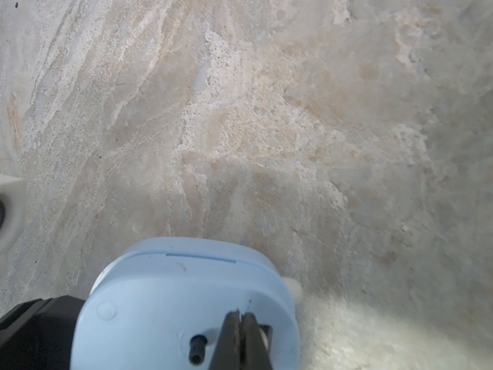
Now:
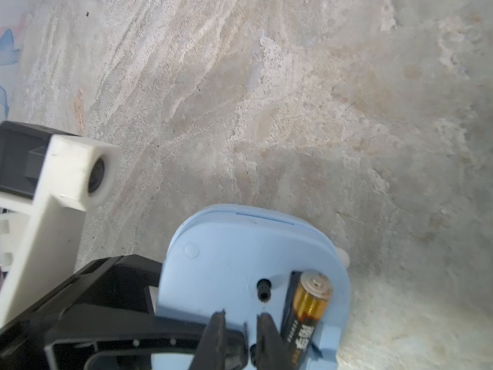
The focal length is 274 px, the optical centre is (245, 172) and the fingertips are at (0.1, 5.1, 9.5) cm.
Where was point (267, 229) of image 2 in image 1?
[199, 276]
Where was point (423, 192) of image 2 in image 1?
[383, 207]
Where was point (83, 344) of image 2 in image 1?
out of view
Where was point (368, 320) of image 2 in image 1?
[329, 350]
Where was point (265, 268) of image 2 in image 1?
[197, 322]
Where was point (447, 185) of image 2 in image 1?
[409, 198]
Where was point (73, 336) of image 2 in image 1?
out of view
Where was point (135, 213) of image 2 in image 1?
[79, 234]
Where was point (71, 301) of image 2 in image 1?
out of view
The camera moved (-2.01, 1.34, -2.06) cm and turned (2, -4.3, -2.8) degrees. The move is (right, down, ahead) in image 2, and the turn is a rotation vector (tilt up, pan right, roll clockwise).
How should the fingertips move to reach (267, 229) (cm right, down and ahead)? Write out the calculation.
Same point in image 1: (199, 276)
Lens distortion: small
With the camera's turn undone = (199, 276) rotated by (-2, 4.3, 2.8) degrees = (214, 284)
Disparity in y = 284 - 229 = 55 px
Pixels from centre = 284 - 172 = 112 px
Depth = (focal length · move down - pixels from centre · move ahead) / disparity = (274 · 1.34 - 112 · (-2.06)) / 55 = (367.16 - (-230.72)) / 55 = 597.88 / 55 = 10.9 cm
Right of the camera ≈ 0.9 cm
Down from the camera ≈ 2.1 cm
Offset = (right, down, depth) - fingertips = (0.9, 2.1, 10.9) - (0.1, 5.1, 9.5) = (0.8, -3.0, 1.4) cm
Between the fingers? no
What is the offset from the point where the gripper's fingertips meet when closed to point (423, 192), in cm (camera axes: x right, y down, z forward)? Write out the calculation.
Same point in image 1: (383, 207)
Lens distortion: small
With the camera's turn undone = (383, 207) rotated by (-2, 4.3, 2.8) degrees = (408, 226)
Disparity in y = 226 - 192 = 34 px
Pixels from centre = 226 - 172 = 54 px
Depth = (focal length · move down - pixels from centre · move ahead) / disparity = (274 · 1.34 - 54 · (-2.06)) / 34 = (367.16 - (-111.24)) / 34 = 478.4 / 34 = 14.1 cm
Right of the camera = (x - centre x) · depth / focal length = (423 - 245) · 14.1 / 274 = 9.2 cm
Down from the camera = (y - centre y) · depth / focal length = (192 - 172) · 14.1 / 274 = 1.0 cm
Offset = (right, down, depth) - fingertips = (9.2, 1.0, 14.1) - (0.1, 5.1, 9.5) = (9.1, -4.1, 4.6) cm
Between the fingers? no
